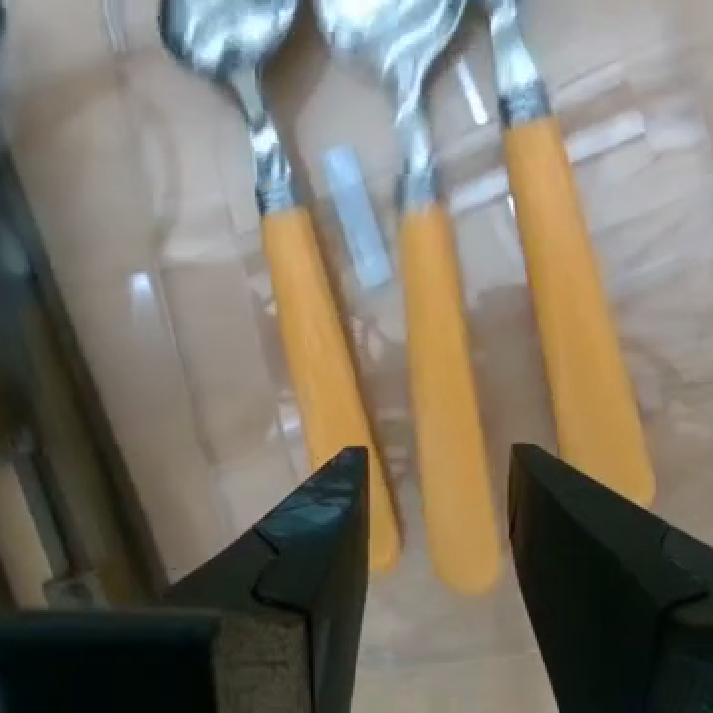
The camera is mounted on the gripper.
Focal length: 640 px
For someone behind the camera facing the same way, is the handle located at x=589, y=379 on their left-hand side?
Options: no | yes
no
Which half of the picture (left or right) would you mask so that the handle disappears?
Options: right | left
right
